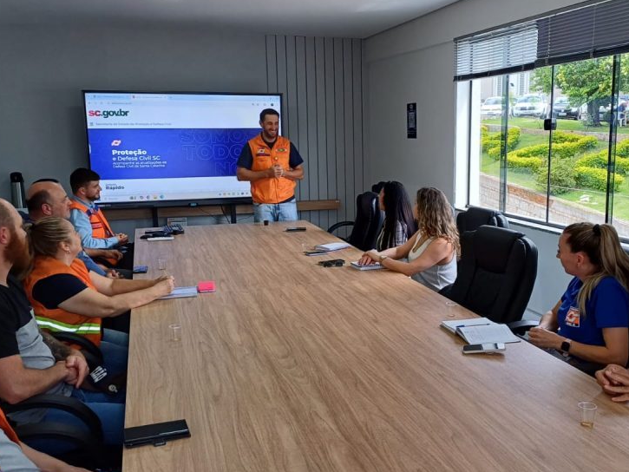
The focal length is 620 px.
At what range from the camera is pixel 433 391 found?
76.3 inches

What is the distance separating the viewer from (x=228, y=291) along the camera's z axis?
3.40 m

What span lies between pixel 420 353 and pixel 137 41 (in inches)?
253

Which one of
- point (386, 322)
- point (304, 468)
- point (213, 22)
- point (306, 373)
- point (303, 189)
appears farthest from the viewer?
point (303, 189)

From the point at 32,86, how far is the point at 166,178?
176cm

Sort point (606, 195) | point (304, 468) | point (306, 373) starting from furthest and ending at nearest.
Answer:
point (606, 195) > point (306, 373) > point (304, 468)

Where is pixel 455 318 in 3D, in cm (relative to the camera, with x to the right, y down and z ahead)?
(63, 37, 270)

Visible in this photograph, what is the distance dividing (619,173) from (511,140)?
1.42 meters

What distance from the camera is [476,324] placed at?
8.26 feet

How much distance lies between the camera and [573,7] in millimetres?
4398

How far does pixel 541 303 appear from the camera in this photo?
16.7 ft

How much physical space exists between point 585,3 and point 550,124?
3.21 feet

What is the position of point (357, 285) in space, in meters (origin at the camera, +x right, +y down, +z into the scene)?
(0.24, 0.27, 3.41)

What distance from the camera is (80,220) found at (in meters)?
5.17

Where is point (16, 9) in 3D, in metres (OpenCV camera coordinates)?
(-2.90, -2.22, 6.36)

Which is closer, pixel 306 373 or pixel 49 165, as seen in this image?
pixel 306 373

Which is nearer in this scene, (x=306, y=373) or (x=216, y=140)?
(x=306, y=373)

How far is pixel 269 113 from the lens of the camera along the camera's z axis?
6.21 m

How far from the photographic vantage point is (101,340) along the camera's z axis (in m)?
3.31

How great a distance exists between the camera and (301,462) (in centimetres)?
155

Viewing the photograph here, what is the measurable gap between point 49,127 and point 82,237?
2.84m

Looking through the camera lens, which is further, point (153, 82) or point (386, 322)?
point (153, 82)

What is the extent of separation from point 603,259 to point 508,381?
0.83 metres
